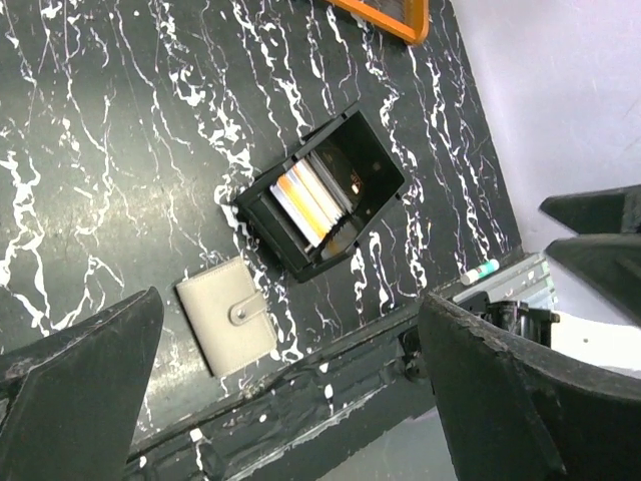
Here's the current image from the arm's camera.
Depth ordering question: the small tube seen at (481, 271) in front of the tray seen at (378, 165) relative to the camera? No
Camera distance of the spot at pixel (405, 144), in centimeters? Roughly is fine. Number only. 65
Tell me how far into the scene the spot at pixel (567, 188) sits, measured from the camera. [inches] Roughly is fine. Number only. 29
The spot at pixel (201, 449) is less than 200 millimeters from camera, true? No
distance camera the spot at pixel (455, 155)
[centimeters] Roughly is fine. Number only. 72
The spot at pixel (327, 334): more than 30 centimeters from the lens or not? Yes
